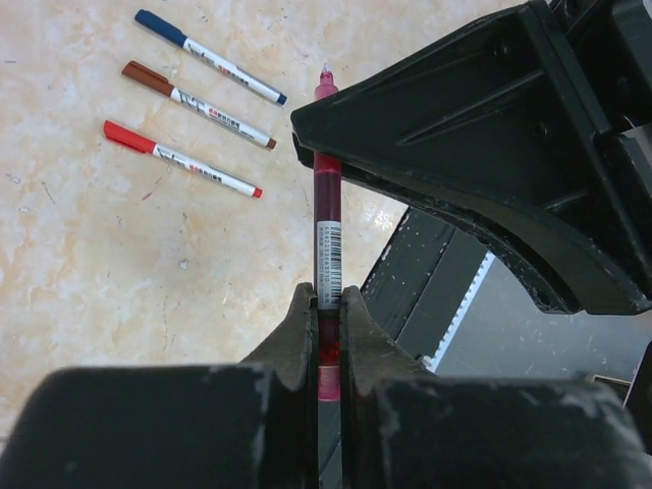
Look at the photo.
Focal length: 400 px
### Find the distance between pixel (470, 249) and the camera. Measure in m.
I'd estimate 0.463 meters.

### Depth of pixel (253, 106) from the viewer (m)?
The depth is 0.376 meters.

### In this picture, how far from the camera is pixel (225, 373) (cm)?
Roughly 3.4 centimeters.

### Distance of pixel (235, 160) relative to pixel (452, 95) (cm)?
Straight line: 27.7 centimeters.

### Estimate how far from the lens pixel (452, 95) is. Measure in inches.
Close to 5.1 inches.

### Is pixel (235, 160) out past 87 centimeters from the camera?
No

